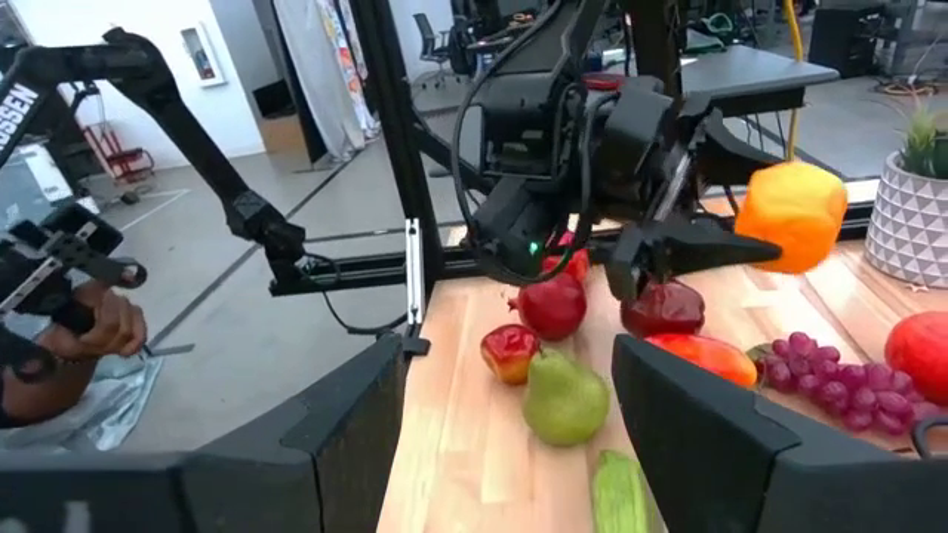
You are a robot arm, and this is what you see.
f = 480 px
Please give the horizontal and the vertical move that line up the jaws with the green pear. 7.3 cm to the right and 18.7 cm down, roughly.
How far ahead along the tool axis is the green pear from the TCP? About 25.3 cm.
From the tips of the fingers, how far forward along the approach axis is the red apple at (511, 342)? Roughly 34.4 cm.
